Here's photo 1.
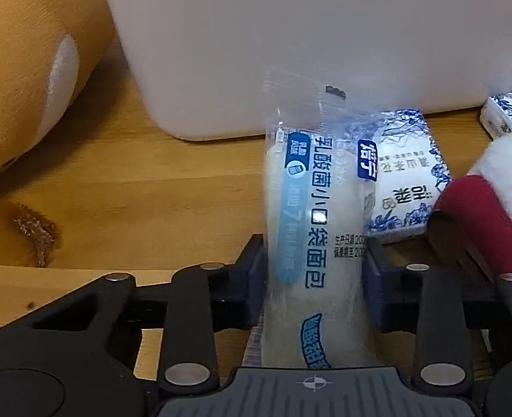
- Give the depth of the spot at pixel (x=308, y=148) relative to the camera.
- The spot at pixel (x=308, y=148) has a depth from the camera of 14 cm.
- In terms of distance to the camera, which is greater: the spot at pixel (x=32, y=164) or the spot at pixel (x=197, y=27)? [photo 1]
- Ranking the spot at pixel (x=32, y=164) and the spot at pixel (x=197, y=27) by depth, the farther comes out as the spot at pixel (x=32, y=164).
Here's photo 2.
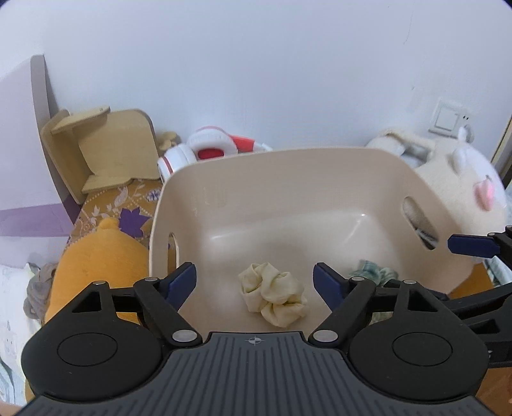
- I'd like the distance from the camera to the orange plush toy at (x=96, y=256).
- In this image, the depth of the orange plush toy at (x=96, y=256) is roughly 17 cm.
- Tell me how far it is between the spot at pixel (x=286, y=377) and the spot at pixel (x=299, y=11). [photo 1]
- From the spot at pixel (x=286, y=377) to the spot at pixel (x=299, y=11) it is 13 cm.
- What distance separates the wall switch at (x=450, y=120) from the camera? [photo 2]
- The wall switch at (x=450, y=120) lies at roughly 39 cm from the camera.
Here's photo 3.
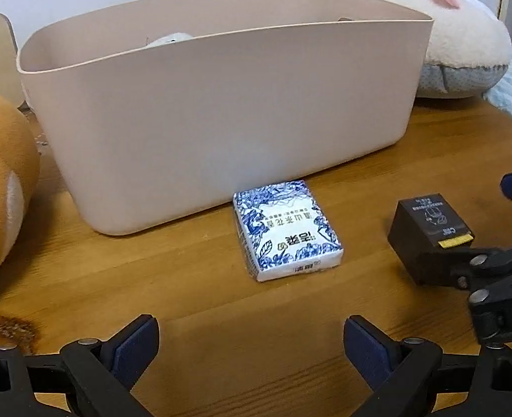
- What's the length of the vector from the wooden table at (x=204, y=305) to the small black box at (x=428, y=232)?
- The segment joining the wooden table at (x=204, y=305) and the small black box at (x=428, y=232) has a length of 12 cm.
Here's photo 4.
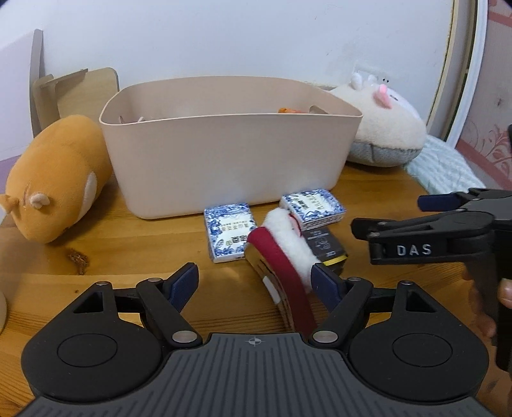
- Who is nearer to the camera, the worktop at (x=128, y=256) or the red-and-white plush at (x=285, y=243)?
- Comparing the worktop at (x=128, y=256) and the red-and-white plush at (x=285, y=243), the smaller distance from the camera belongs to the red-and-white plush.
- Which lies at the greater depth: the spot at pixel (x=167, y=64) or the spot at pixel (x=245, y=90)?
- In this photo, of the spot at pixel (x=167, y=64) and the spot at pixel (x=245, y=90), the more distant one is the spot at pixel (x=167, y=64).
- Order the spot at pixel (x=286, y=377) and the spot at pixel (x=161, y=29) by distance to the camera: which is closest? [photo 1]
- Of the spot at pixel (x=161, y=29) and the spot at pixel (x=286, y=377), the one nearer the lens is the spot at pixel (x=286, y=377).
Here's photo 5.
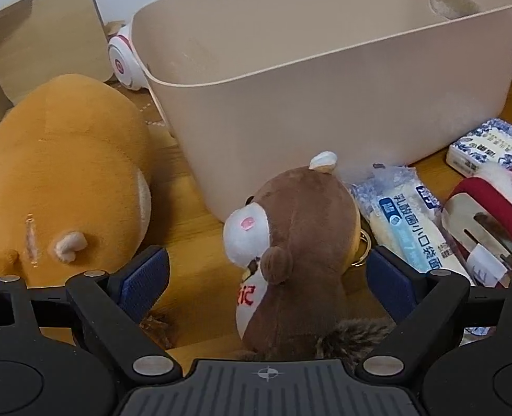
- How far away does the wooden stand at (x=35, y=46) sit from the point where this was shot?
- The distance between the lens and the wooden stand at (x=35, y=46) is 40 cm.
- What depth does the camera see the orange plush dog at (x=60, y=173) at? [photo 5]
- From the lens, the orange plush dog at (x=60, y=173) is about 19 cm away.
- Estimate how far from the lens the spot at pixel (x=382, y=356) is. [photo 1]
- The range from the camera to the spot at pixel (x=382, y=356) is 14 cm.
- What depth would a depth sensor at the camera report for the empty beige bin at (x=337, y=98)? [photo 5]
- The empty beige bin at (x=337, y=98) is at a depth of 19 cm.
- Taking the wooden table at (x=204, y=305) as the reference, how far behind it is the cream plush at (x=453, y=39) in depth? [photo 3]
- The difference in camera distance, the cream plush at (x=453, y=39) minus the wooden table at (x=204, y=305), is 12 cm.
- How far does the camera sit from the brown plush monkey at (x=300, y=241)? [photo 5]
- Seen from the camera, the brown plush monkey at (x=300, y=241) lies at a depth of 17 cm.
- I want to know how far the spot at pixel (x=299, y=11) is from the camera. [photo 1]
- Measured from the camera, the spot at pixel (x=299, y=11) is 15 cm away.
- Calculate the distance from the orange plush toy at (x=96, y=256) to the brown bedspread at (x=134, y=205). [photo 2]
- The estimated distance from the brown bedspread at (x=134, y=205) to the orange plush toy at (x=96, y=256) is 20 cm.
